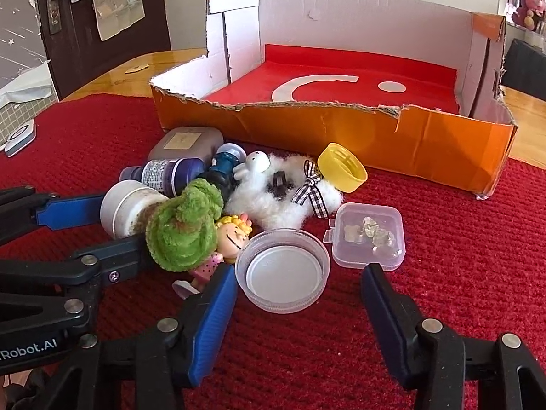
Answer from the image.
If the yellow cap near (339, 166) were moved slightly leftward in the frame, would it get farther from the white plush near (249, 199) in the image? No
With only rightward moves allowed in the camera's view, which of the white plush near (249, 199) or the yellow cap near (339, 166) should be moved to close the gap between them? The white plush
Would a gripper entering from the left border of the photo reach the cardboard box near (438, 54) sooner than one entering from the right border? No
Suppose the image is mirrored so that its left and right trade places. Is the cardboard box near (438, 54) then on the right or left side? Left
